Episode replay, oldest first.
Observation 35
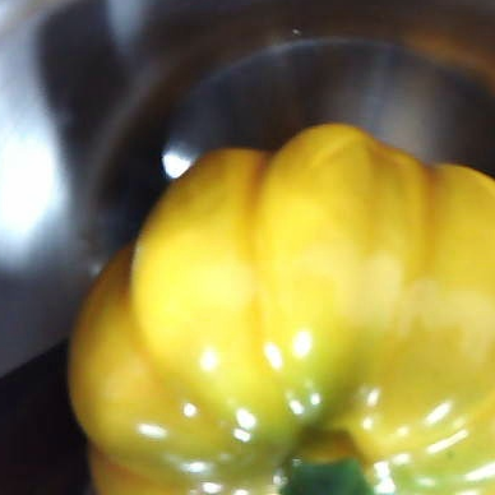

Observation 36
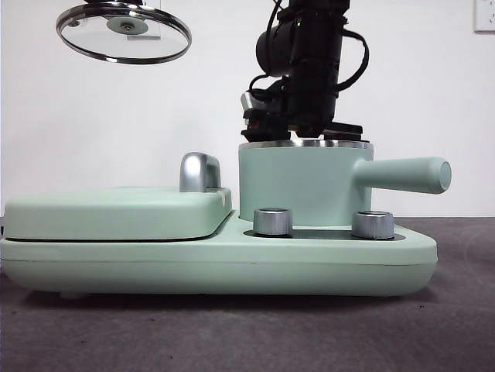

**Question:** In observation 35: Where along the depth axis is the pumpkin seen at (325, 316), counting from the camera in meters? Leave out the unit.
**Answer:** 0.069

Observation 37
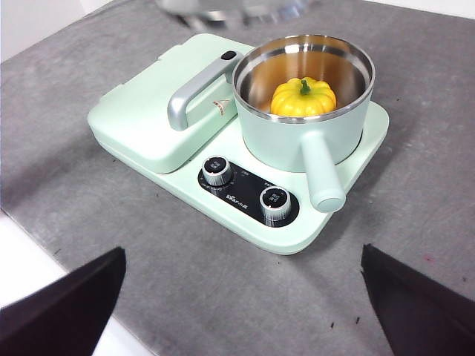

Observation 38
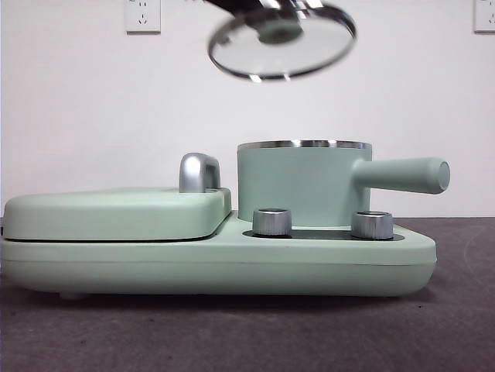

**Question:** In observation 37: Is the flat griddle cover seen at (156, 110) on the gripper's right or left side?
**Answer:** left

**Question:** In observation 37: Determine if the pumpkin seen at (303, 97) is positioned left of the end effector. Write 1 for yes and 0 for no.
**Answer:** 0

